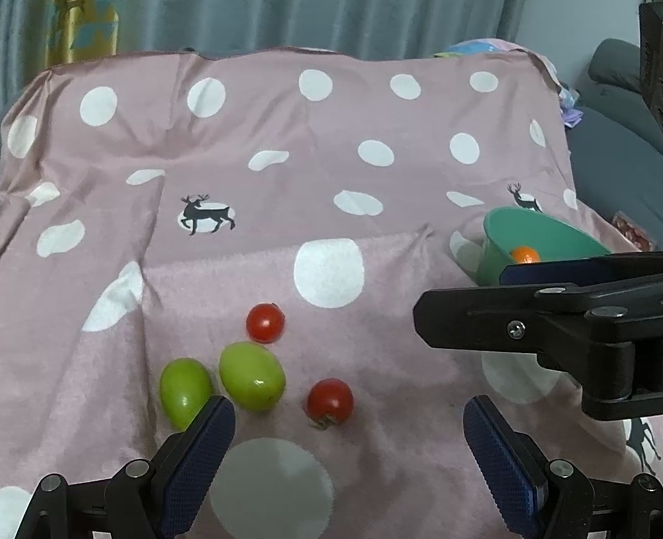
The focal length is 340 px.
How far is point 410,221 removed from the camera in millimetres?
433

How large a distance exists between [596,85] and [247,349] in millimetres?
1293

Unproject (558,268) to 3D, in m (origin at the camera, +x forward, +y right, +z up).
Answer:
(0.142, 0.112, 0.004)

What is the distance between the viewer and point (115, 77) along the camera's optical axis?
1.365 ft

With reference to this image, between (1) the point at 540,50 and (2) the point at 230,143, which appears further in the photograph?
(1) the point at 540,50

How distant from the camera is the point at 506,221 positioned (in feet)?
1.121

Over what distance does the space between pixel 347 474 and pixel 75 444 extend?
0.166 m

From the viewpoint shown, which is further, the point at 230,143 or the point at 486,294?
the point at 230,143

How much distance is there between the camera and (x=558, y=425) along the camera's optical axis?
0.178m

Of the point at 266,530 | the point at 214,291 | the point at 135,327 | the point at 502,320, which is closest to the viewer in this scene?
the point at 502,320

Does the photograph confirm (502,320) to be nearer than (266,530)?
Yes

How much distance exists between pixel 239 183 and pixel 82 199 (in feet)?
0.772

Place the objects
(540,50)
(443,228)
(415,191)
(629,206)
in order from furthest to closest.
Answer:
(540,50) → (629,206) → (415,191) → (443,228)

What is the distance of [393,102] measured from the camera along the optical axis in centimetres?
63.0

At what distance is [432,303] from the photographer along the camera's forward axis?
102 millimetres

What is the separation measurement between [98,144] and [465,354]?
59.8cm

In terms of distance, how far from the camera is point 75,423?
5.81 inches

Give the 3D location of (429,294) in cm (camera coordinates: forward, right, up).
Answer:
(10.4, 3.1, -0.8)

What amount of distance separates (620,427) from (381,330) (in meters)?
0.206

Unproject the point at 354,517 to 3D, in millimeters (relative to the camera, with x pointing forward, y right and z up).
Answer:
(144, 11, -131)

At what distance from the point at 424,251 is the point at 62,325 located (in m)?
0.342

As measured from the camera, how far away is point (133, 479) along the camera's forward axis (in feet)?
0.199

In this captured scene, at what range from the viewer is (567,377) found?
195mm
